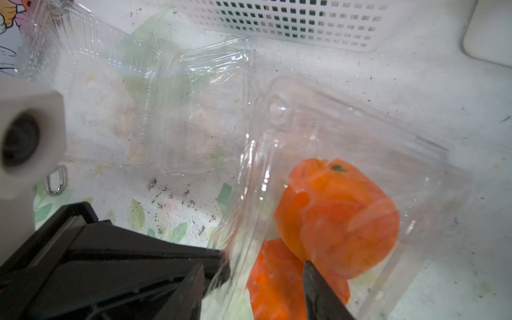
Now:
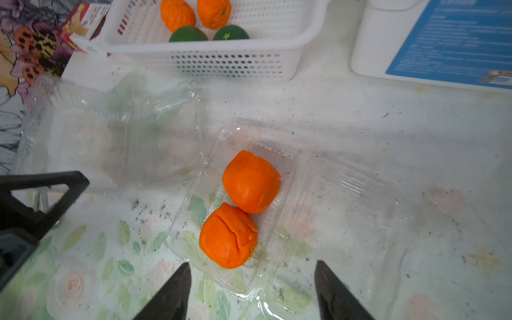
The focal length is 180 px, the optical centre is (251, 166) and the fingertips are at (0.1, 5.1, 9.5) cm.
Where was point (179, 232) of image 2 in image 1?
[205, 227]
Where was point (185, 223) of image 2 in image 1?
[213, 217]
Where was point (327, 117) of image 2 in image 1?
[417, 112]
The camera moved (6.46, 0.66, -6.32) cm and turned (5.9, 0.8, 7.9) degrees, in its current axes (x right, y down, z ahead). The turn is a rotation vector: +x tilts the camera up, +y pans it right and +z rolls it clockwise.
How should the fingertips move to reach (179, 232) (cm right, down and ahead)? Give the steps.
Same point in image 1: (205, 227)
Lens distortion: small
Corrected for the turn = (205, 227) rotated by (-5.9, -0.8, -7.9) degrees = (211, 255)
Shift in x = 211 - 179 = 32 px
Pixels from centre = 211 - 251 = -40 px
Depth = (focal length * move right - pixels from centre * move ahead) / shift = (180 * 6.46 - (-40) * (-6.32)) / 32 = (1162.8 - 252.8) / 32 = 910 / 32 = 28.4 cm
Right of the camera ≈ -11.4 cm
Down from the camera ≈ 9.7 cm
Offset = (right, down, depth) - fingertips = (-11.4, 9.7, 28.4) - (0.1, 5.1, 9.5) = (-11.5, 4.6, 18.9) cm
Between the fingers? no
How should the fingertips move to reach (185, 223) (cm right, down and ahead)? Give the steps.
Same point in image 1: (213, 217)
Lens distortion: small
Corrected for the turn = (213, 217) rotated by (-5.9, -0.8, -7.9) degrees = (218, 243)
Shift in x = 218 - 185 = 33 px
Pixels from centre = 218 - 251 = -33 px
Depth = (focal length * move right - pixels from centre * move ahead) / shift = (180 * 6.46 - (-33) * (-6.32)) / 33 = (1162.8 - 208.56) / 33 = 954.24 / 33 = 28.9 cm
Right of the camera ≈ -10.6 cm
Down from the camera ≈ 8.6 cm
Offset = (right, down, depth) - fingertips = (-10.6, 8.6, 28.9) - (0.1, 5.1, 9.5) = (-10.7, 3.5, 19.4) cm
Between the fingers? no
